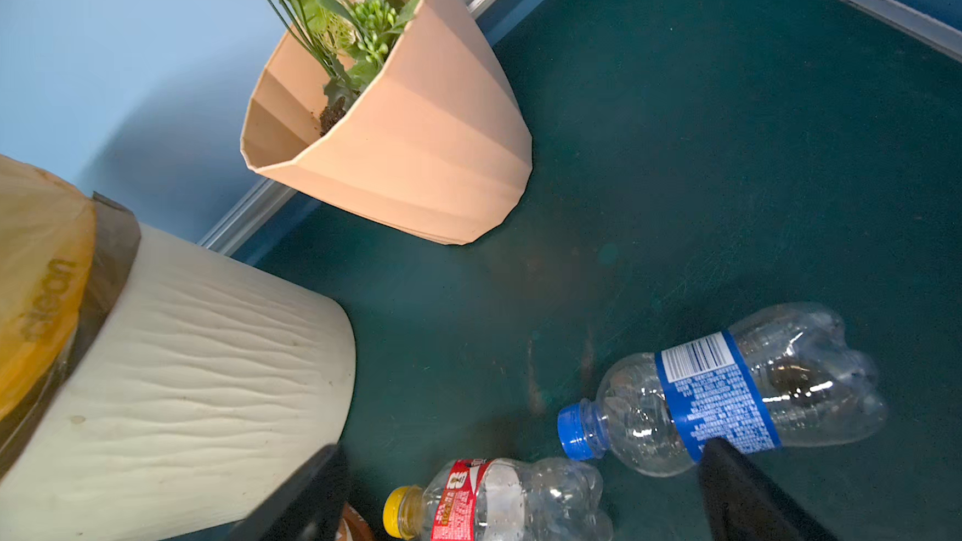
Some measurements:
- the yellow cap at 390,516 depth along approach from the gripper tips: 4 inches
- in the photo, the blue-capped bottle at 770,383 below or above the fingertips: above
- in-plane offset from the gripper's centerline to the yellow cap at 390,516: 3 inches to the left, 7 inches down
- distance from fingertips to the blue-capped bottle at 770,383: 6 inches
